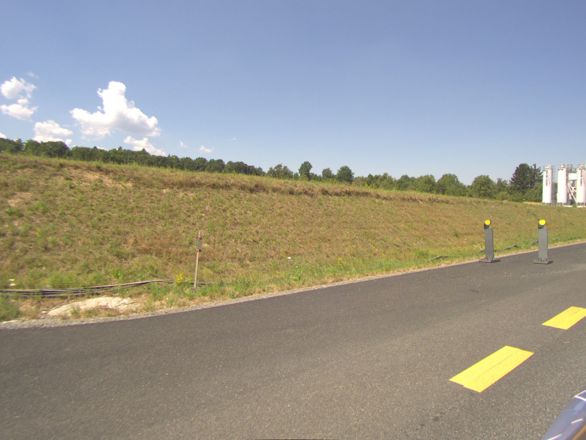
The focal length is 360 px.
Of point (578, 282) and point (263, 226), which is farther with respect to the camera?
point (263, 226)

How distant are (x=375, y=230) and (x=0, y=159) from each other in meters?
13.8

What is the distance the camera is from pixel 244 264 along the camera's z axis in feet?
35.0

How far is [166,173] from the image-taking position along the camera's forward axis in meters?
13.6

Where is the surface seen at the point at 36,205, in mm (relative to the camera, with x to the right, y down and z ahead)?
(-6844, -369, 9714)

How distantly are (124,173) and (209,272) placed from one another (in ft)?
17.6

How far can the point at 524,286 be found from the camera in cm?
791

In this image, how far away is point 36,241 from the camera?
866cm

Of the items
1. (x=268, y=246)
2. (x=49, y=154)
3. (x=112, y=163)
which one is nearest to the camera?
(x=268, y=246)

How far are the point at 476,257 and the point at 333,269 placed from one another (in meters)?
7.62

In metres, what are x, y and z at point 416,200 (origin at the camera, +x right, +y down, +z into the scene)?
(8.01, -1.25, 23.43)

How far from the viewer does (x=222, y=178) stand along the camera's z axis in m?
14.9

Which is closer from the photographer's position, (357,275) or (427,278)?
(427,278)

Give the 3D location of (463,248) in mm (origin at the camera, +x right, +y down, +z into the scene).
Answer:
(8621, 1386, 18302)

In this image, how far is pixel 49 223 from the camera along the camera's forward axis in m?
9.33

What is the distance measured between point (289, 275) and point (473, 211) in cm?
2127

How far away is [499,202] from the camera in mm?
31987

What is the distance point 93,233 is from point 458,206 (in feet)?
77.6

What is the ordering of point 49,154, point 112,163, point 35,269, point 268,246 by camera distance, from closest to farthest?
point 35,269 < point 268,246 < point 112,163 < point 49,154

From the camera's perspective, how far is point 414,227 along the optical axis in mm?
19067

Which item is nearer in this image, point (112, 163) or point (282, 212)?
point (112, 163)

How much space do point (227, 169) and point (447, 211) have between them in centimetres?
1533

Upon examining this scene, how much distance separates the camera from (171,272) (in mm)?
9282
